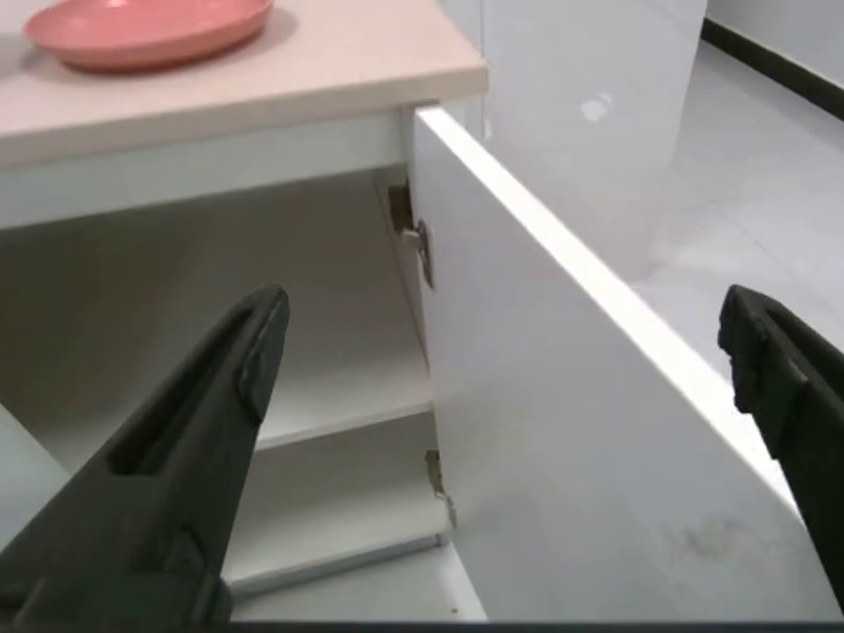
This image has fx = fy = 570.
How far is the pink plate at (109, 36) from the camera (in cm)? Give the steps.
Actual size ≈ 14.5 cm
Endpoints: (27, 36), (254, 36)
Size in pixels = 254 − 27 = 227 px
Depth = focal length × actual size ÷ size in pixels = 570 × 14.5 ÷ 227 = 36.4 cm
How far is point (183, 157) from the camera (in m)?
0.339
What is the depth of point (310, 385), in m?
0.629
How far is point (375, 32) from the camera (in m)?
0.400
